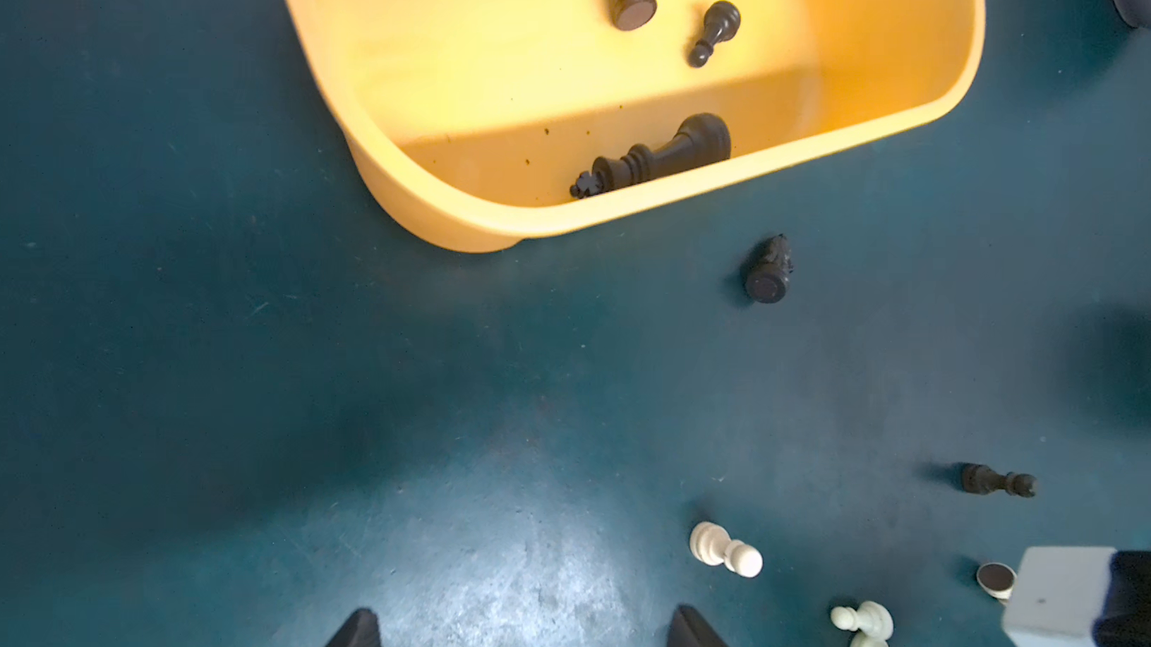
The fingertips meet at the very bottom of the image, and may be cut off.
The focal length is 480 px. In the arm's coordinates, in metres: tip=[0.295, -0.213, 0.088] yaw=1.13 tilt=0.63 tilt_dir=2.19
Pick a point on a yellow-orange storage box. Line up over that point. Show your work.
Yellow-orange storage box: at (487, 221)
Going straight down, the gripper lands at: (448, 545)
Error right in the picture ~ -0.005 m (as if seen from straight overhead; perspective puts the point's pixel right of the landing spot)
Error up in the picture ~ 0.085 m
Picture right, in the arm's axes = (cos(yaw), sin(yaw)) = (cos(1.13), sin(1.13)) = (0.427, 0.904)
Picture up, in the arm's axes = (-sin(yaw), cos(yaw)) = (-0.904, 0.427)
Move = error right * picture right + error up * picture up = -0.005 * (0.427, 0.904) + 0.085 * (-0.904, 0.427) = (-0.079, 0.032) m
New position = tip + move = (0.295, -0.213) + (-0.079, 0.032) = (0.216, -0.181) m
Length of the move = sqrt((-0.079)**2 + 0.032**2) = 0.085 m
Lined up before moving (within 0.02 m)? 0.085 >= 0.02, so no
